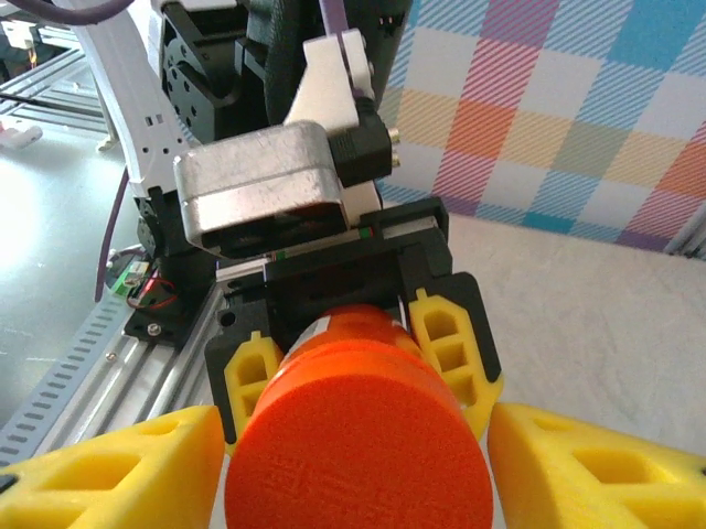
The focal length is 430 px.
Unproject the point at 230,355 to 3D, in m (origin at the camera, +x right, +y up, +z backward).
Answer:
(-0.042, -0.032, -0.155)

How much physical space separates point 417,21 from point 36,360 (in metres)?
0.62

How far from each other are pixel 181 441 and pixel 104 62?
39.5 cm

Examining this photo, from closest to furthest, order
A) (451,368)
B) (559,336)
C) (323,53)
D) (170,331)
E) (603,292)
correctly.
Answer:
(323,53) → (451,368) → (170,331) → (559,336) → (603,292)

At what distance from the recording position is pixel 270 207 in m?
0.11

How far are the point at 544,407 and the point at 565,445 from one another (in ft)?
1.52

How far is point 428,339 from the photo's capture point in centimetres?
15.0

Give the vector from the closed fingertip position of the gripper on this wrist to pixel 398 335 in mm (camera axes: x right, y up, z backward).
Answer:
(13, 15, -33)

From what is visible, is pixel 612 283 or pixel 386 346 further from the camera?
pixel 612 283

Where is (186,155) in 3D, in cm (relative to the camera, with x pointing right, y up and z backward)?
(-4.1, 2.8, -11.0)

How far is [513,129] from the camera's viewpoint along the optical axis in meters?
0.67

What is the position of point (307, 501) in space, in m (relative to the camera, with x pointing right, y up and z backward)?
(-0.007, -0.041, -0.074)

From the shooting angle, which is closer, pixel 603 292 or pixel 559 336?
pixel 559 336

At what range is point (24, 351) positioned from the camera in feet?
1.48

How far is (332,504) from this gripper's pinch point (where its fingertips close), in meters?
0.02

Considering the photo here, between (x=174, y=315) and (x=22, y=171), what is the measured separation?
1.315ft

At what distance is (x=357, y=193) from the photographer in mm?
168

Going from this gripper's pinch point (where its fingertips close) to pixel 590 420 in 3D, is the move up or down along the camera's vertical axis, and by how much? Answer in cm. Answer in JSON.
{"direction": "down", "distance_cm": 13.5}

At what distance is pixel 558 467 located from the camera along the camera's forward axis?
0.07 metres

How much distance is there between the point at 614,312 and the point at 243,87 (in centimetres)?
58.5

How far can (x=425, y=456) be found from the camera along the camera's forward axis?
0.07 metres

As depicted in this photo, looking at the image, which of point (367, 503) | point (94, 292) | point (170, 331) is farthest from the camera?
point (94, 292)

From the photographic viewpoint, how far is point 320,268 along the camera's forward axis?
16.5 cm

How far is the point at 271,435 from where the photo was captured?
0.07 m

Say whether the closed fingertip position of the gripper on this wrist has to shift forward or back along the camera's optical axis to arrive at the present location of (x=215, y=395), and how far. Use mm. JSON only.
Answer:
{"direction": "forward", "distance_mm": 61}

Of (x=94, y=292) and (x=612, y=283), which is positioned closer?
(x=94, y=292)

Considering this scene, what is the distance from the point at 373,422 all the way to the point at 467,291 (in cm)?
8.8
